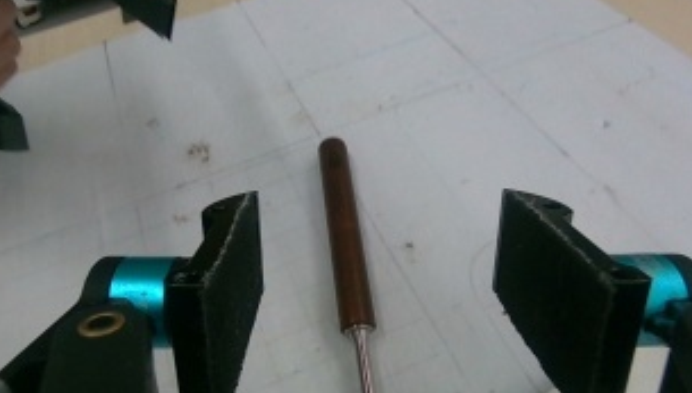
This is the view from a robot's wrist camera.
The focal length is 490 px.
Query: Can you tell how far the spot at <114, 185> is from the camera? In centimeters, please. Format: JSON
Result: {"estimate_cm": 31.7}
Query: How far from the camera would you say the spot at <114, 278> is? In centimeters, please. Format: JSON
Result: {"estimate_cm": 7.5}
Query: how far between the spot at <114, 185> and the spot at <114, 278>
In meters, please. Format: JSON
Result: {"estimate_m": 0.269}
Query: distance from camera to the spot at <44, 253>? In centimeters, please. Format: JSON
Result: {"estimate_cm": 28.5}
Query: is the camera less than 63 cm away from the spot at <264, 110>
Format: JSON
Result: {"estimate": true}
